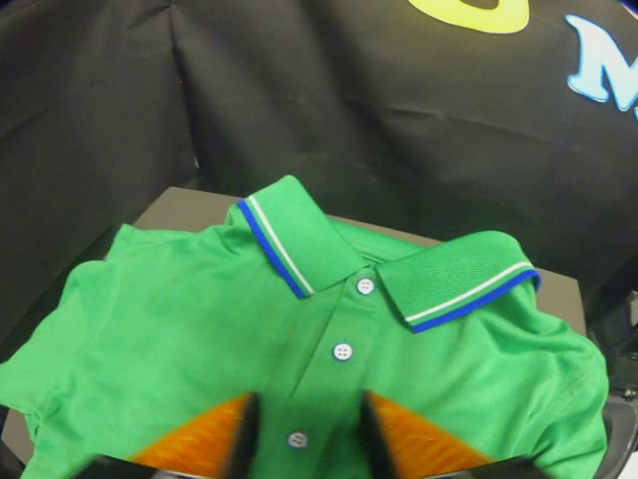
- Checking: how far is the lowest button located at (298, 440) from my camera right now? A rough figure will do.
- 5 inches
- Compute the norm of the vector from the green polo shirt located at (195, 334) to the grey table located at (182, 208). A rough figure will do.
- 7 inches
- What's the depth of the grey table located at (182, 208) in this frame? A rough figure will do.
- 12 inches
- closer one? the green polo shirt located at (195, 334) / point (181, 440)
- Point (181, 440)
